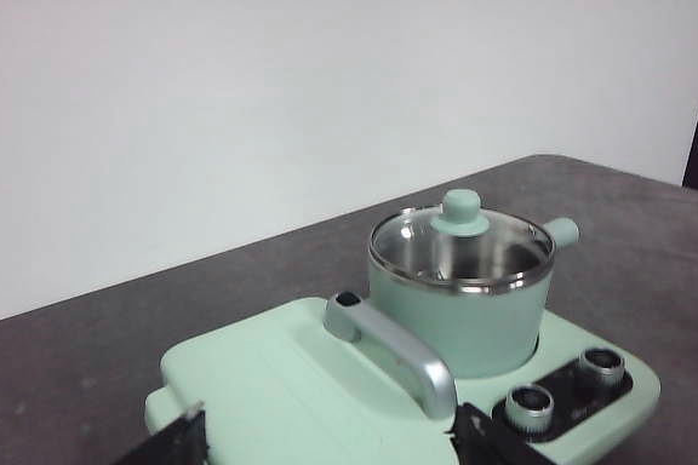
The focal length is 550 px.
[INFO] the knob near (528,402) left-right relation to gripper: right
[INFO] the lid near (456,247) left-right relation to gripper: right
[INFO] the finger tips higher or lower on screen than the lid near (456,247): lower
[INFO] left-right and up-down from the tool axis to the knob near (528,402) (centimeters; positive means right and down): [14.3, 14.6]
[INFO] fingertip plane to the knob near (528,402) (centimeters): 24.3
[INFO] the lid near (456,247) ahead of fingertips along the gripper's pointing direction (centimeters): 35.9
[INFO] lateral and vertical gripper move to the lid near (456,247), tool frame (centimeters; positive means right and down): [10.8, 6.2]
